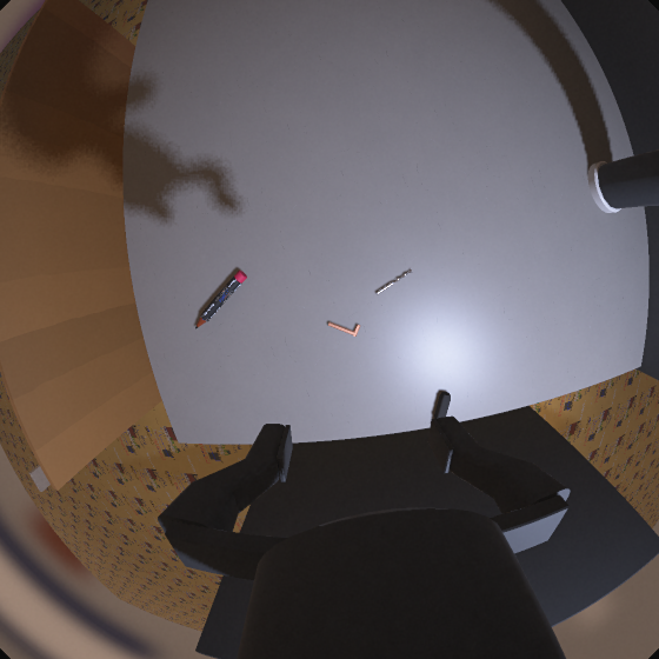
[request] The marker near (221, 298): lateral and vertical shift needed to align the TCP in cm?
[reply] I'd say 15.6 centimeters left and 2.6 centimeters up.
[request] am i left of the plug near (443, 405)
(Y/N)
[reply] Y
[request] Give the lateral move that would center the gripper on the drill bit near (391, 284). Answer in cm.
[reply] 6.0 centimeters right.
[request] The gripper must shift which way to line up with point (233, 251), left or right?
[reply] Left for point (233, 251).
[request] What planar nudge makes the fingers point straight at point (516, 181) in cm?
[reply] Shift 24.6 centimeters right and 20.0 centimeters up.
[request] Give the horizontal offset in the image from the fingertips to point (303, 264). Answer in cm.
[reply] Just about 5.0 centimeters left.
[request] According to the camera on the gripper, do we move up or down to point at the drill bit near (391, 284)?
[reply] I'd say up.
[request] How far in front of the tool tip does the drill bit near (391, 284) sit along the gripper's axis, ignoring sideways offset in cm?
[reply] 25.4 centimeters or so.
